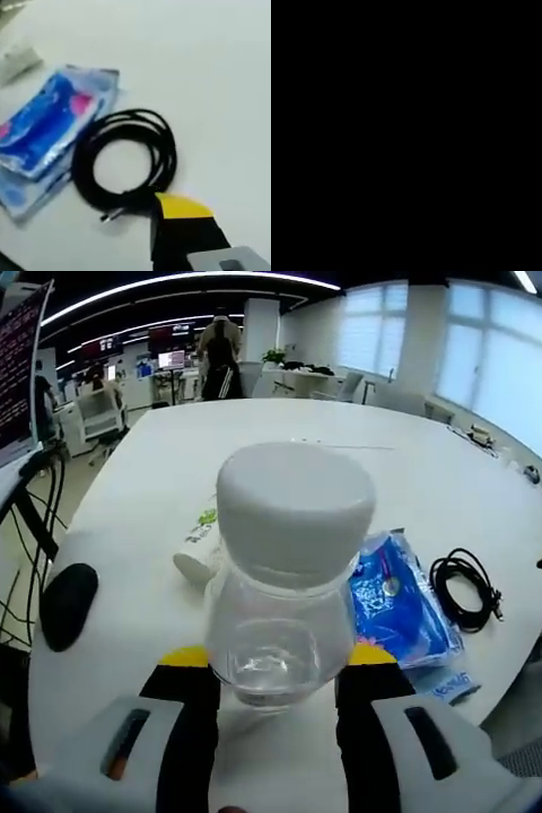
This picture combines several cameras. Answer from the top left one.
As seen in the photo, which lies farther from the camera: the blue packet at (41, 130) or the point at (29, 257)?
the blue packet at (41, 130)

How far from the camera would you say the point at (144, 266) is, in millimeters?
Approximately 186 millimeters.

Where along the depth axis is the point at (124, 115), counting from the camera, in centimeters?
Roughly 26.0 centimeters.

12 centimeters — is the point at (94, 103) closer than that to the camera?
No.

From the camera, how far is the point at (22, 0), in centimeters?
The point at (22, 0) sits about 291.6 centimeters away.

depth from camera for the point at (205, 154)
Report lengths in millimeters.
Its depth is about 233 millimeters.

